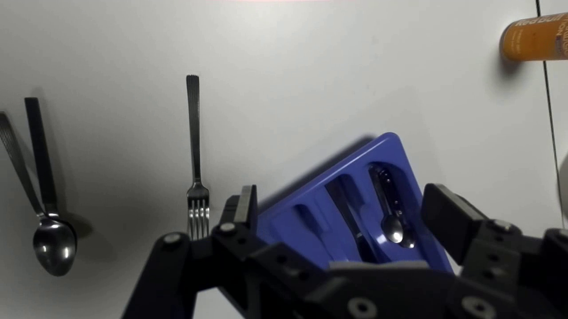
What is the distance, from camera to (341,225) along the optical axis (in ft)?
1.48

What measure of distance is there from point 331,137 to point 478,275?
1.090ft

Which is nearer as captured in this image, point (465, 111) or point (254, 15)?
point (254, 15)

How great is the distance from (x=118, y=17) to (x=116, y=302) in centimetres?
33.9

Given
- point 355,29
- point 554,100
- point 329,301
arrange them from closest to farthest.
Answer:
point 329,301 < point 355,29 < point 554,100

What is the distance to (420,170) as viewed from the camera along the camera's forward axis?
46.2 cm

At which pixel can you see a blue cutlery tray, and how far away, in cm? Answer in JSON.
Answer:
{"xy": [390, 144], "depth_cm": 38.1}

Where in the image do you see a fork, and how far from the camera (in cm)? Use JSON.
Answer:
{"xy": [194, 129], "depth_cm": 35.5}

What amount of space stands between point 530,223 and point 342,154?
0.43m

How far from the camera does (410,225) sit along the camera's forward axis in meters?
0.47

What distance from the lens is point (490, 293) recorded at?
0.241 feet

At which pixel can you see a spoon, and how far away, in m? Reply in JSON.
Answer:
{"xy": [54, 245], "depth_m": 0.330}

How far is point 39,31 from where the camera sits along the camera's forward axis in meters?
0.29

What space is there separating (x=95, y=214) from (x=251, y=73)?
24.5 cm

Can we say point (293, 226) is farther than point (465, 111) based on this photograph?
No

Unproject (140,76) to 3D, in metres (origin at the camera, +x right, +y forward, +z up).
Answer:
(-0.149, 0.327, 0.089)

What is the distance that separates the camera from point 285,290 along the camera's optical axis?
0.261 feet

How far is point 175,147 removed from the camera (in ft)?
1.17

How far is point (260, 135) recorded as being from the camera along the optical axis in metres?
0.38

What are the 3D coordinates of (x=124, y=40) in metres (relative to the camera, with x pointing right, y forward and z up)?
(-0.160, 0.314, 0.123)

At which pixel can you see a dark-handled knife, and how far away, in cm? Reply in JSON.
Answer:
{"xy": [347, 212], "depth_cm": 44.2}
